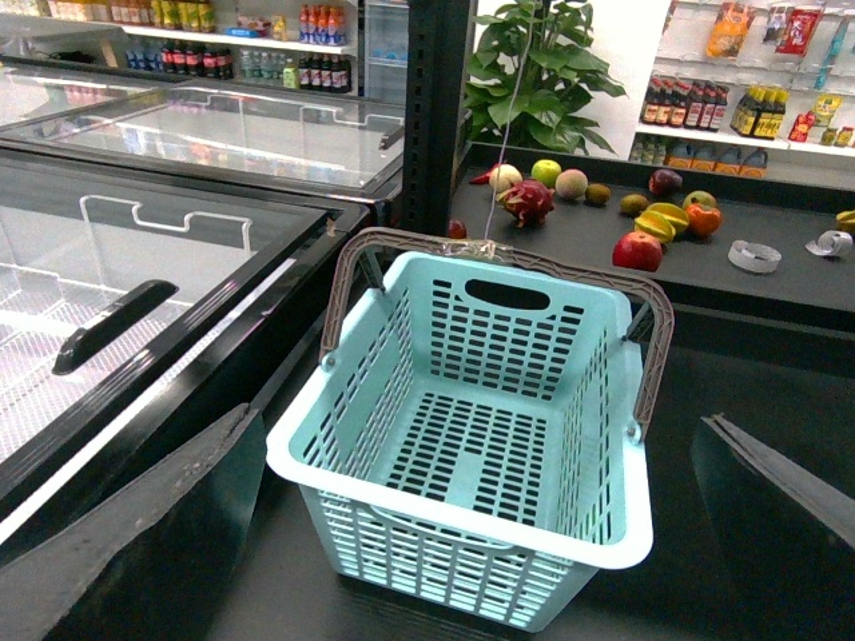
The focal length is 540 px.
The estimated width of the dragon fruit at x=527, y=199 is four inches.
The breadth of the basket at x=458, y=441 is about eleven inches.
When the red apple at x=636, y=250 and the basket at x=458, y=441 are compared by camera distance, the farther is the red apple.
